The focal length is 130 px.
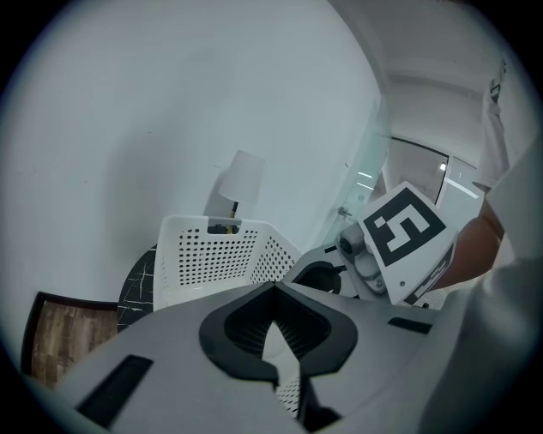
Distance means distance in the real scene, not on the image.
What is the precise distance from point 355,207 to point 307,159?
931 millimetres

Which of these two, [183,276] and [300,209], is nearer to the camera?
[183,276]

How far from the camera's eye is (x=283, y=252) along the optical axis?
0.308 metres

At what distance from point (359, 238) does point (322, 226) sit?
47.33 inches

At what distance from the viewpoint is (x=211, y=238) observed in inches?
10.79

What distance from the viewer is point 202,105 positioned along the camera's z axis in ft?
1.213

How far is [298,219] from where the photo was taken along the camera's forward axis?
97.9 centimetres

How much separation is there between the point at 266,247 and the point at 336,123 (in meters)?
0.992

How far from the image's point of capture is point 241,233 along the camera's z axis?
320mm

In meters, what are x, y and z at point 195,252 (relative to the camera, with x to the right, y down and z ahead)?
(-0.173, 0.081, 0.263)

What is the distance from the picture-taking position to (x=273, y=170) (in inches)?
26.84

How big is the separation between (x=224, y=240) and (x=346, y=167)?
1196 mm

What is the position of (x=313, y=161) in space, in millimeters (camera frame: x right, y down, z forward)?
(282, -374, 809)

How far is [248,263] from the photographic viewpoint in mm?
376

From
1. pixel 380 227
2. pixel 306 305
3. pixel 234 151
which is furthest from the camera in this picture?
pixel 234 151

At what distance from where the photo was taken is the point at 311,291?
3.44 inches

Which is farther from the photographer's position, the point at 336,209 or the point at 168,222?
the point at 336,209

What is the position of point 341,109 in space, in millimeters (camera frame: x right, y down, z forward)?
(518, -799, 720)

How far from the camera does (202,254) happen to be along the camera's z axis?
275 millimetres

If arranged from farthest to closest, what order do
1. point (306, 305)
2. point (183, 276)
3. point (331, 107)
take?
point (331, 107) → point (183, 276) → point (306, 305)

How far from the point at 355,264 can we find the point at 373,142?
1.725 metres

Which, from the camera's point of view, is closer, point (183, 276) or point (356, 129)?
point (183, 276)

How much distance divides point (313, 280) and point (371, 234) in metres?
0.091
